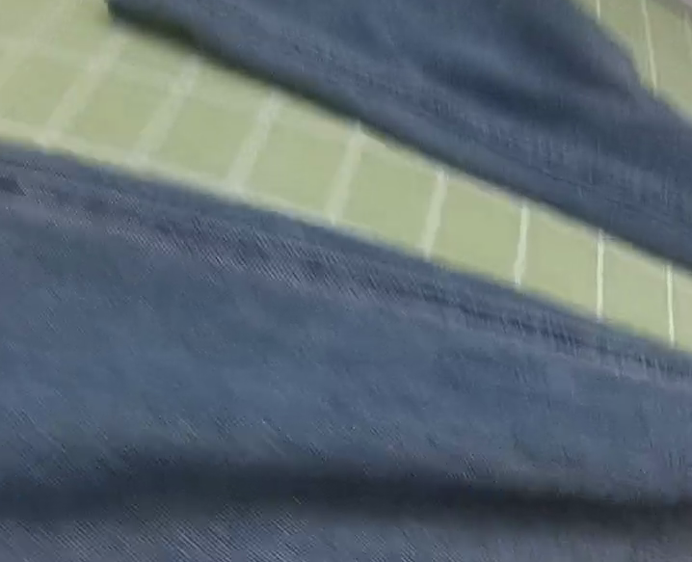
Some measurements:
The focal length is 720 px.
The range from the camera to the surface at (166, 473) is 192 mm.
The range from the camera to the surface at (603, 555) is 211 mm.
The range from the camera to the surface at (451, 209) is 282 mm.
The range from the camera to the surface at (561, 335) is 249 mm.
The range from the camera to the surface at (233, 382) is 212 mm.
